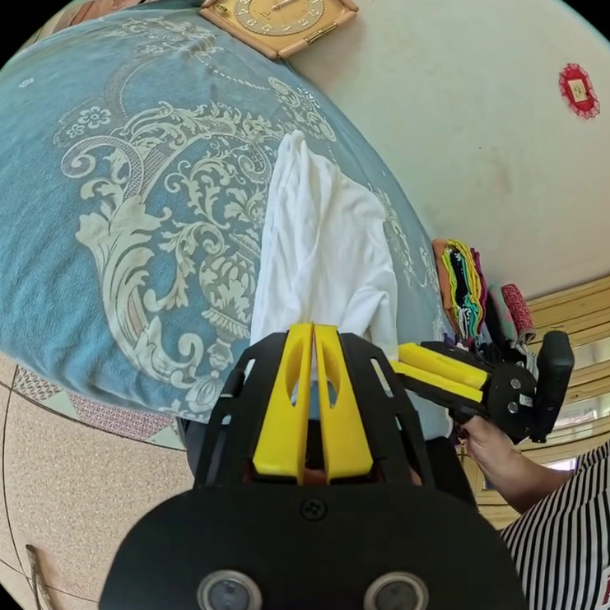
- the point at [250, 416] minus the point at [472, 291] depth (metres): -0.905
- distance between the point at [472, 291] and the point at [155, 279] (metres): 1.249
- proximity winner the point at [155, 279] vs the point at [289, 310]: point at [155, 279]
